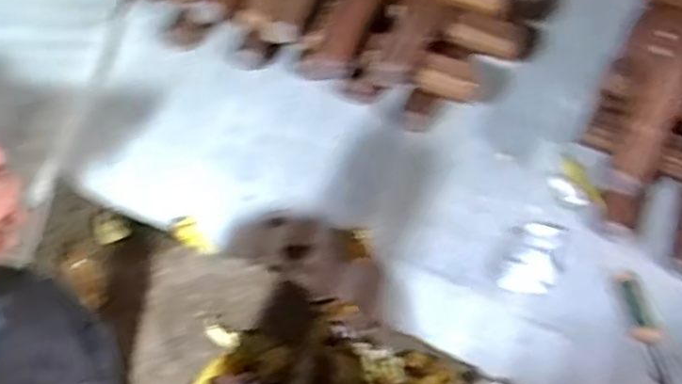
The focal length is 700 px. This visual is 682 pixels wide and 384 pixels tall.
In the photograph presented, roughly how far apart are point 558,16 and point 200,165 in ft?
2.33

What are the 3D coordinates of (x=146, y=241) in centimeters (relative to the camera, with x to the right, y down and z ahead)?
(-29.1, 7.4, 103.4)

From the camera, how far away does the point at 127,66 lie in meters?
1.03

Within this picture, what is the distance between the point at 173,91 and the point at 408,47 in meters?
0.34

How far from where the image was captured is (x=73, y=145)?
89.1 cm

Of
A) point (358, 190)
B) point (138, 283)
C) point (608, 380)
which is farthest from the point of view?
point (138, 283)

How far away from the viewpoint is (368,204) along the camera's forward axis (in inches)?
35.44

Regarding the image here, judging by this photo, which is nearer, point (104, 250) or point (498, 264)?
point (498, 264)

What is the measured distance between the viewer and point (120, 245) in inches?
40.32

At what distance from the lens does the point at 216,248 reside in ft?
2.94

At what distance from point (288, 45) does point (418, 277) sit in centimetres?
39.3

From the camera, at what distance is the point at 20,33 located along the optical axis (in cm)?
103.0

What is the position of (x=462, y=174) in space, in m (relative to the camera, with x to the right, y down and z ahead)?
(0.156, -0.023, 0.934)

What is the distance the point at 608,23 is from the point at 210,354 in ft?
2.52

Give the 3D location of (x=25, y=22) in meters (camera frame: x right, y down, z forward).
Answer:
(-0.485, -0.262, 1.041)

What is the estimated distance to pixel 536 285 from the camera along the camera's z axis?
0.88 meters

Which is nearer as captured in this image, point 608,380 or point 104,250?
point 608,380

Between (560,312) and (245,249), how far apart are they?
39.0cm

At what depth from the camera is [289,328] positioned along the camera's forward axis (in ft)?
3.16

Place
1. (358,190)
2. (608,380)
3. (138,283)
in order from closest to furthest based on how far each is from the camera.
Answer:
(608,380)
(358,190)
(138,283)

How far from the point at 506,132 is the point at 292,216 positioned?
0.35 metres

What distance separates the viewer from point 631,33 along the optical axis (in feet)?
3.49

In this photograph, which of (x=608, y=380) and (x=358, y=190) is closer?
(x=608, y=380)
